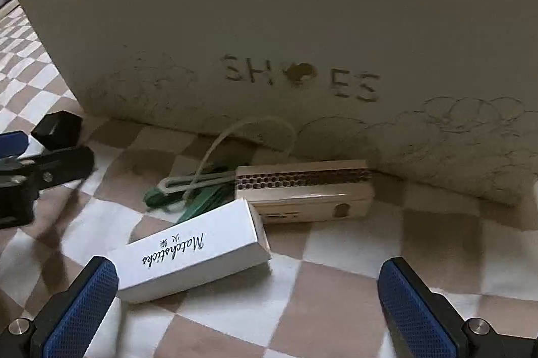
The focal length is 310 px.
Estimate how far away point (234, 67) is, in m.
0.125
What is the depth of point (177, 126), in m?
0.180
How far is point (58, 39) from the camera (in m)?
0.157
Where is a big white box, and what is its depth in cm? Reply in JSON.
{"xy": [222, 241], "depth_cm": 10.6}
